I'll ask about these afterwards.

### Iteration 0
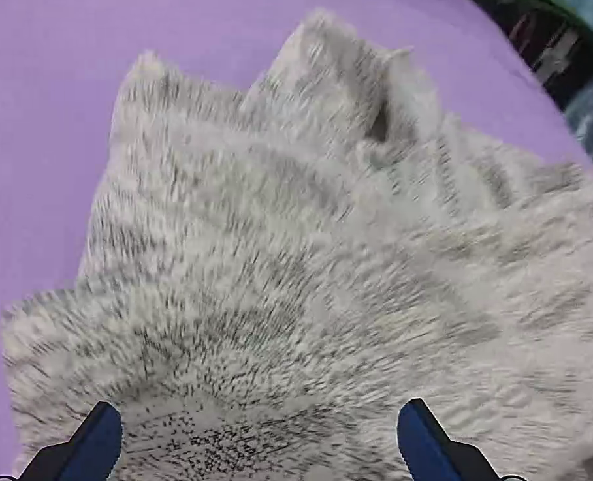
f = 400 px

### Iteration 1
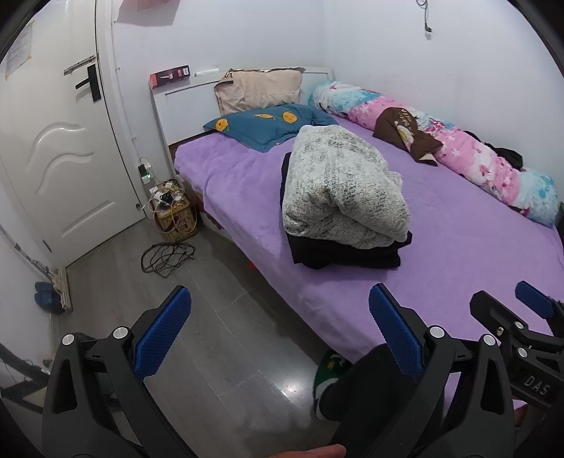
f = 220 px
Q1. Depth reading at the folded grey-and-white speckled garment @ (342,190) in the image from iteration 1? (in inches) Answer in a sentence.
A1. The distance from the camera to the folded grey-and-white speckled garment @ (342,190) in the image from iteration 1 is 15.5 inches.

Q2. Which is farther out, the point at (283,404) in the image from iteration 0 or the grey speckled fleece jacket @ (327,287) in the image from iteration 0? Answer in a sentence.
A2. Of the point at (283,404) in the image from iteration 0 and the grey speckled fleece jacket @ (327,287) in the image from iteration 0, the one with the larger depth is the grey speckled fleece jacket @ (327,287) in the image from iteration 0.

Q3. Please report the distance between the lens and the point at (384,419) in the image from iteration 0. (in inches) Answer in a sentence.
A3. The distance from the camera to the point at (384,419) in the image from iteration 0 is 7.4 inches.

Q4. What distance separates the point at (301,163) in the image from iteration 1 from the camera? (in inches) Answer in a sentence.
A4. The depth at the point at (301,163) in the image from iteration 1 is 19.4 inches.

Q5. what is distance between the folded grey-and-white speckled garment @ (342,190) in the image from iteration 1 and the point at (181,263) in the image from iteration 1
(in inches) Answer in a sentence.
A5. The Euclidean distance from the folded grey-and-white speckled garment @ (342,190) in the image from iteration 1 to the point at (181,263) in the image from iteration 1 measures 51.4 inches.

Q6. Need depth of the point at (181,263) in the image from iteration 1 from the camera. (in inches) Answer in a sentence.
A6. Along the camera's viewing axis, the point at (181,263) in the image from iteration 1 is 54.9 inches out.

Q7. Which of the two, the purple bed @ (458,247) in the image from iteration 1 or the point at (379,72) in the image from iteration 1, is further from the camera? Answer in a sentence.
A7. Of the purple bed @ (458,247) in the image from iteration 1 and the point at (379,72) in the image from iteration 1, the more distant from the viewpoint is the point at (379,72) in the image from iteration 1.

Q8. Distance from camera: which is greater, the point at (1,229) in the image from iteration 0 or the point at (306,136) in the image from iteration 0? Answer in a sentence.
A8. Between the point at (1,229) in the image from iteration 0 and the point at (306,136) in the image from iteration 0, the object deeper in the scene is the point at (306,136) in the image from iteration 0.

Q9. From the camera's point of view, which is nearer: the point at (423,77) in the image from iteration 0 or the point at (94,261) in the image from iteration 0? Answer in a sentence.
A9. Weighing the point at (423,77) in the image from iteration 0 against the point at (94,261) in the image from iteration 0 for camera distance, the nearer is the point at (94,261) in the image from iteration 0.

